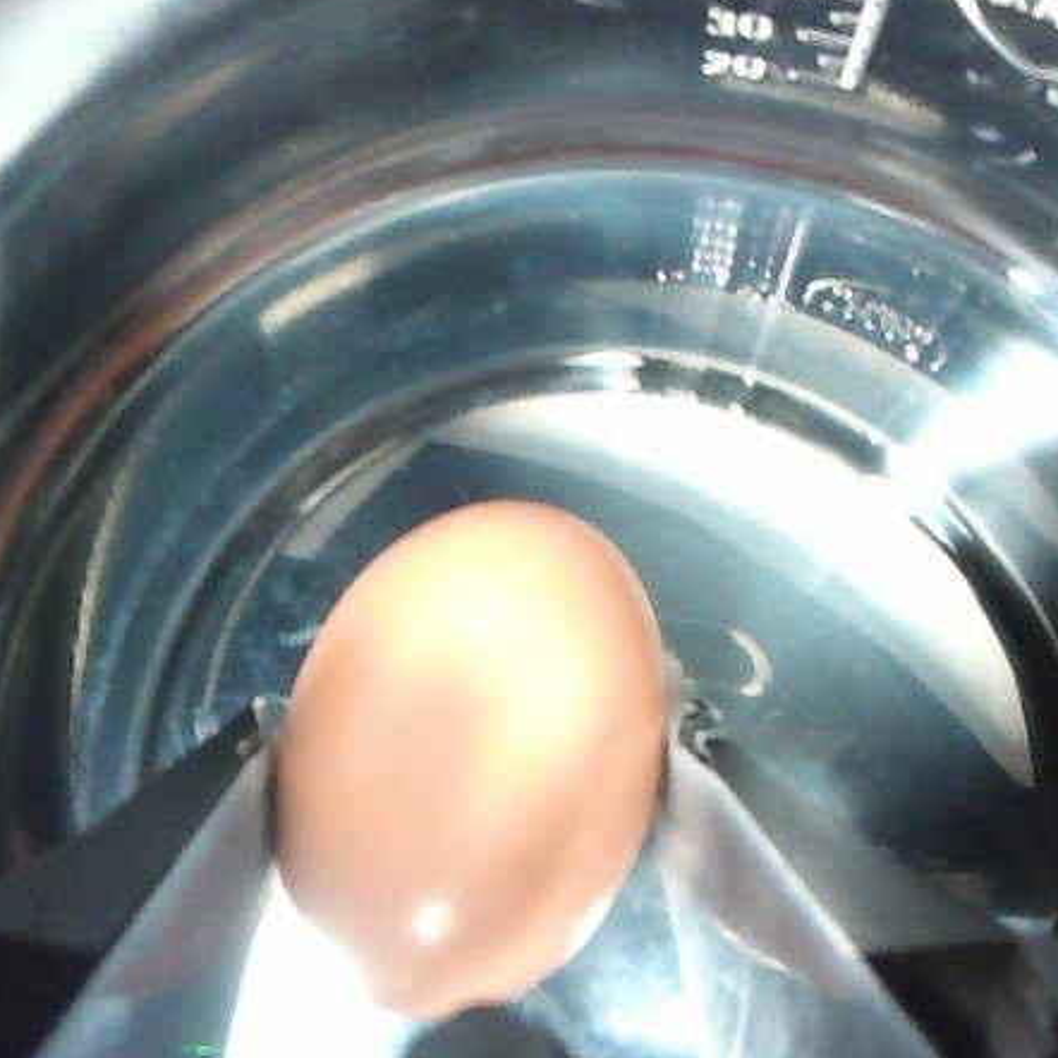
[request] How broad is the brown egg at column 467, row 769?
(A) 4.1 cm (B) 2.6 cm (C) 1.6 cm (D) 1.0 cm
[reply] (A)
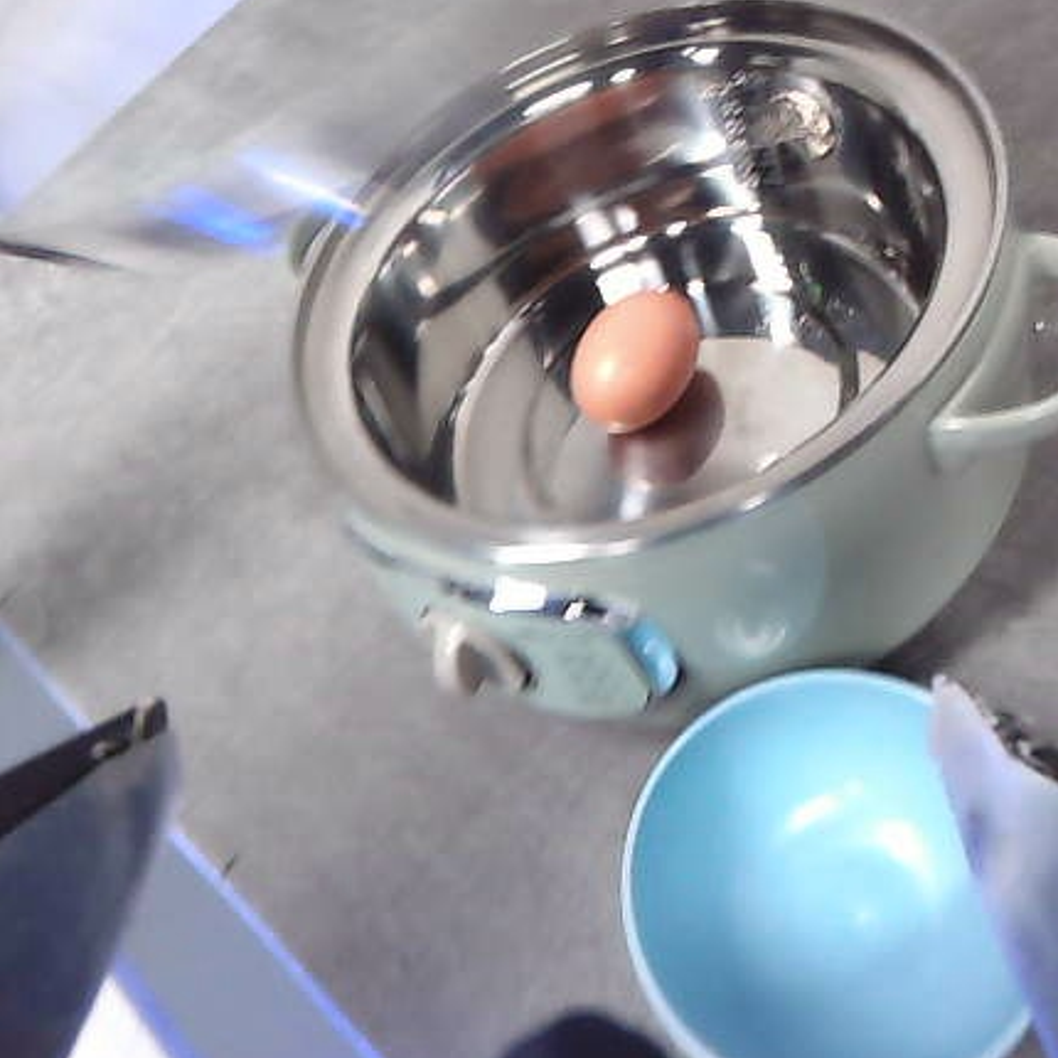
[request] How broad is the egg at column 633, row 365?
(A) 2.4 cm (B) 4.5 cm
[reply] (B)
